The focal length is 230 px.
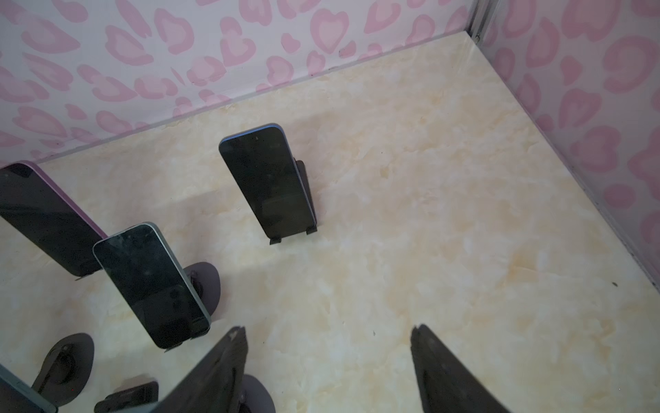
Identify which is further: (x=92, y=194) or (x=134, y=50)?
(x=92, y=194)

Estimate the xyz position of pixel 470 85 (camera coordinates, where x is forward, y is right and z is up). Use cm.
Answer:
(40.2, 24.8, 19.8)

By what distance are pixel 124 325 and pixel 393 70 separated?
23.60 inches

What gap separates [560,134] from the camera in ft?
1.241

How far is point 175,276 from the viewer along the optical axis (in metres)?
0.273

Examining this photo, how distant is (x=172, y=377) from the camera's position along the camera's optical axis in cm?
30.0

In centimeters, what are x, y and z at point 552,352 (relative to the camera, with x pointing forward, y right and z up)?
(25.0, 24.4, -14.8)

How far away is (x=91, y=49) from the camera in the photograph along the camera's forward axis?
15.26 inches

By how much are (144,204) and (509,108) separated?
64.2 cm

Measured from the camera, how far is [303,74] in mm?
499

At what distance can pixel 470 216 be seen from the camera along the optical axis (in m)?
0.318

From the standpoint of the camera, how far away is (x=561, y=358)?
247 mm

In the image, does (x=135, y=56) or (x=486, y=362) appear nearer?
(x=486, y=362)

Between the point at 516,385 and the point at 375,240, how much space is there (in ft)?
0.671

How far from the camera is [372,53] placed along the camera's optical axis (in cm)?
49.0

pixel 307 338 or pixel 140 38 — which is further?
pixel 140 38

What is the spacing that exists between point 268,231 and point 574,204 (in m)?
0.408

